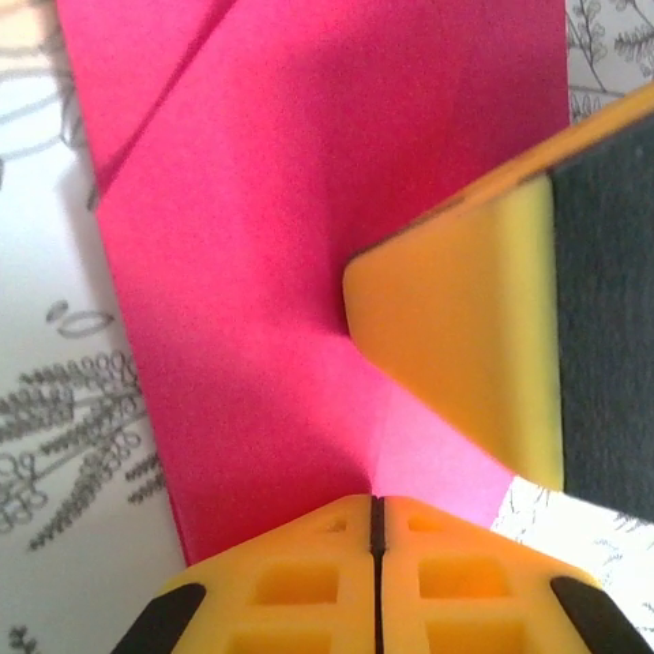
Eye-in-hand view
<question>wrist camera vertical offset from the gripper axis to the paper at column 322, row 121
Use centimetres.</question>
<answer>Up: 6.5 centimeters.</answer>
<question>What lateral offset do the fingertips have to make up to be aligned with the paper at column 322, row 121 in centimetres?</question>
<answer>Left: 0.9 centimeters.</answer>
<question>How far must I push the gripper forward so the fingertips line up with the paper at column 322, row 121 in centimetres?</question>
<answer>1.5 centimeters.</answer>
